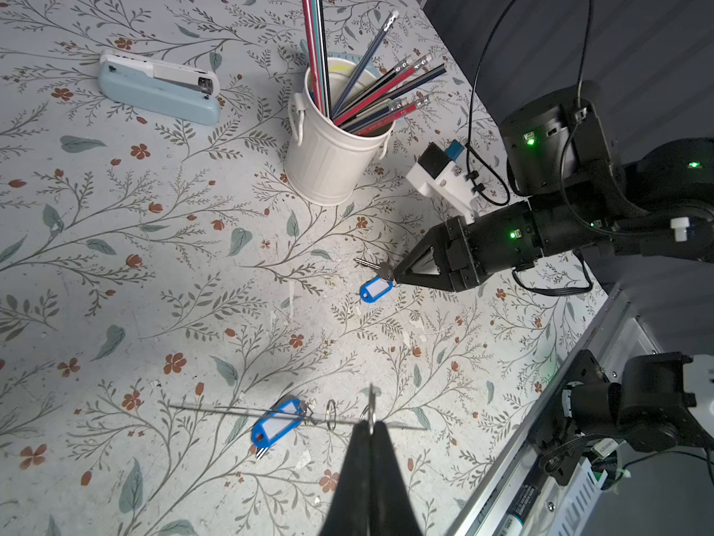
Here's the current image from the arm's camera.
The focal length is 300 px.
Q1. Camera-to-surface at (449, 251) range, in mm? Digits only.
A1. 285

Q2. What distance separates the surface at (545, 216) from the camera, in mm? Digits only.
A2. 260

Q3. Could you estimate how far the surface at (644, 39) is from the camera, in mm? Digits only.
A3. 440

Q4. Range to the surface at (184, 97), in mm? Digits only.
A4. 319

Q5. Give me the depth of the surface at (670, 151). In mm, please. Digits only.
A5. 221

Q6. What's the range from the camera to the surface at (451, 114), in mm? Digits only.
A6. 553

